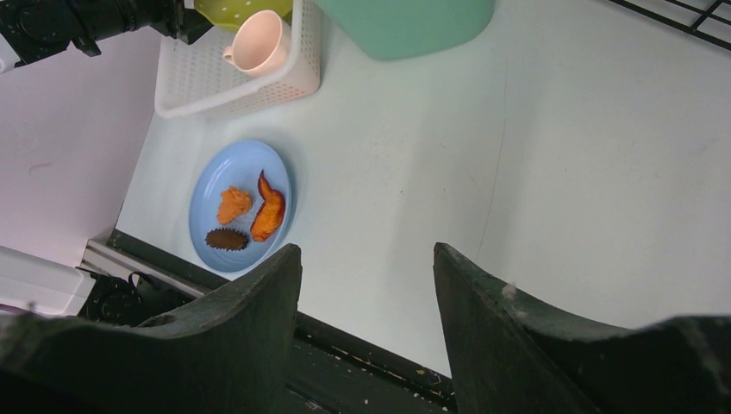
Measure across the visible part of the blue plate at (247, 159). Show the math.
Real size ≈ 19.4 cm
Edge pixels: (216, 269), (266, 145)
Size in the image = √((266 − 216)² + (269 − 145)²) = 134 px
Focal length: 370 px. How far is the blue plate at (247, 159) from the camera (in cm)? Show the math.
Distance from the camera = focal length × real size ÷ size in the image = 370 × 19.4 ÷ 134 = 53.6 cm
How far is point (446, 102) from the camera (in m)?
0.445
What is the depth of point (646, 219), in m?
0.332
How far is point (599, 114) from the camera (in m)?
0.366
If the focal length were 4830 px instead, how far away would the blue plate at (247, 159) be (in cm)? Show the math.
Distance from the camera = focal length × real size ÷ size in the image = 4830 × 19.4 ÷ 134 = 699.3 cm
